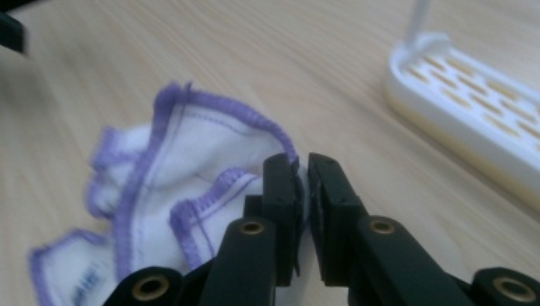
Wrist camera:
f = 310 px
I need to know if pixel x=280, y=252 is closer than 16 cm to the camera.
=> yep
Pixel x=97, y=34 — depth?
=> 30.0 cm
I want to know how far pixel x=354, y=38 is from the camera.
=> 26.3 cm
Along the viewing direction, how far away is pixel x=423, y=87?
=> 20.8 cm
How much depth separates pixel x=101, y=208 from pixel x=435, y=133?
=> 2.9 cm
Work out how far pixel x=48, y=178 is from the camera's viewpoint.
=> 21.0 cm
